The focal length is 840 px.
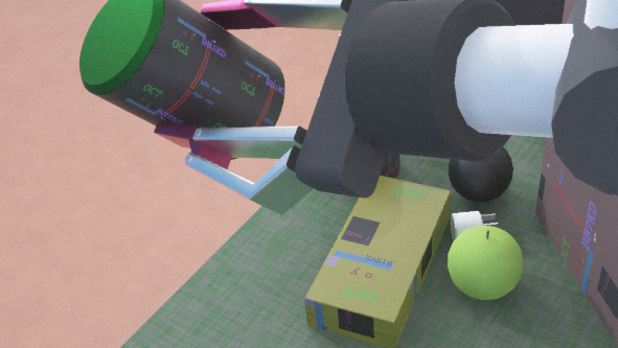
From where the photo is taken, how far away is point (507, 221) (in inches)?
33.53

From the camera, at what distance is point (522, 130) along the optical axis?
0.34m

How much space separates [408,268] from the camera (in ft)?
2.50

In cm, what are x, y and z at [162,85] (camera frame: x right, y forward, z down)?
(-8.3, 48.0, -5.1)

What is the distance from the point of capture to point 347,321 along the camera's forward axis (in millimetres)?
741

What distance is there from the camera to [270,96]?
1.730ft

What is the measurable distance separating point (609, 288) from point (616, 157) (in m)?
0.46

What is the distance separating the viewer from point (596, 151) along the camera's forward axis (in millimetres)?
302

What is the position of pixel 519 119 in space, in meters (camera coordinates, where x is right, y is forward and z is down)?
(0.085, 0.337, -0.022)

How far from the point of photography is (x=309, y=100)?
98.39 inches

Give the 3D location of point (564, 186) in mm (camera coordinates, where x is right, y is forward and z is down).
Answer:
(237, 770, 12)

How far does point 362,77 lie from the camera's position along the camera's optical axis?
37.0 cm

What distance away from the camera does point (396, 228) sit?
80.1 centimetres
